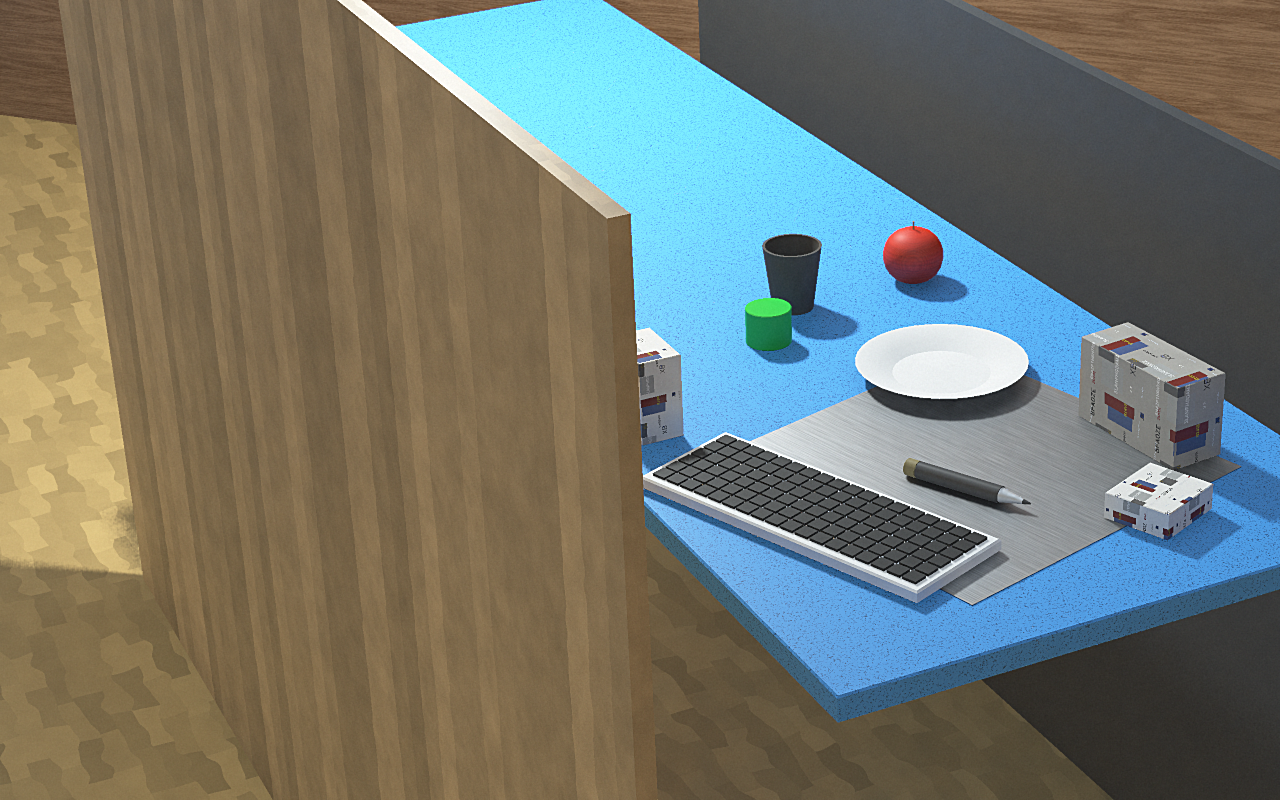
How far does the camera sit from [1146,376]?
8.564 feet

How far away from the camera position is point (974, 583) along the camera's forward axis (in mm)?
2431

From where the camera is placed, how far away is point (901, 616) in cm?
238.5

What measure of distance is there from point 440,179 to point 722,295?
0.787 metres

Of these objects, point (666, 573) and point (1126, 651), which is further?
point (666, 573)

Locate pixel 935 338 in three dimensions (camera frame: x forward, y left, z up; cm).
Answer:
(289.1, -33.2, 6.9)

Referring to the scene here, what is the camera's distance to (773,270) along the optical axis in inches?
116.85

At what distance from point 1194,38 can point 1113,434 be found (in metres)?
2.440

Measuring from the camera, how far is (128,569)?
4.254m

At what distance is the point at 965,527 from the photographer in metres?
2.499

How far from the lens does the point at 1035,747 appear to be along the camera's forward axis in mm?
3686

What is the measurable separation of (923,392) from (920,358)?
0.295 ft

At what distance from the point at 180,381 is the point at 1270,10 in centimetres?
233.7

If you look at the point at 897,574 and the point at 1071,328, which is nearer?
the point at 897,574

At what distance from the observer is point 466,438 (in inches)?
95.29

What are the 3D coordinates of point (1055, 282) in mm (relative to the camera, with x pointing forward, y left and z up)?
(3401, -549, 155)

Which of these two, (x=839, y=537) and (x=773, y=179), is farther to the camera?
(x=773, y=179)
